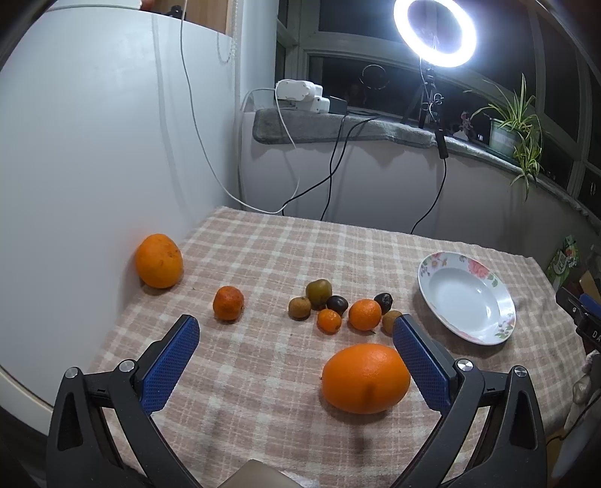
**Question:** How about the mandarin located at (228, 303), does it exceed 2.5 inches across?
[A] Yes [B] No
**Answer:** B

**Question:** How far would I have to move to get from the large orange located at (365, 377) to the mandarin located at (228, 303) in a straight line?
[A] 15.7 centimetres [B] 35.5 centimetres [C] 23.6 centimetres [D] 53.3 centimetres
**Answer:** A

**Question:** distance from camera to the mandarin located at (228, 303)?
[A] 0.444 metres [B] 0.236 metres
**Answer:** B

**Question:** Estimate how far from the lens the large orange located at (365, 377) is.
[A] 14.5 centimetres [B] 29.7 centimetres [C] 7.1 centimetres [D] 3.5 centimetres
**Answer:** A

